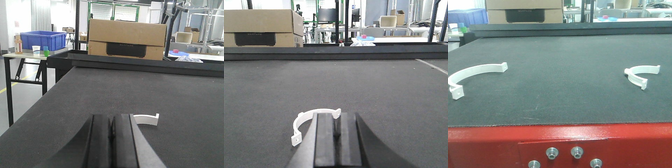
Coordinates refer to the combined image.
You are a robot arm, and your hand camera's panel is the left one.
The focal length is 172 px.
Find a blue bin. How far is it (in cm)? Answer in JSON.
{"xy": [43, 39], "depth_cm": 152.3}
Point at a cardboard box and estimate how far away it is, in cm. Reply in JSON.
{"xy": [125, 36], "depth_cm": 100.7}
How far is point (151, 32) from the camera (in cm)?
100.6
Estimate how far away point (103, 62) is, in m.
1.017
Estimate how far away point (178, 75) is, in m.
1.002
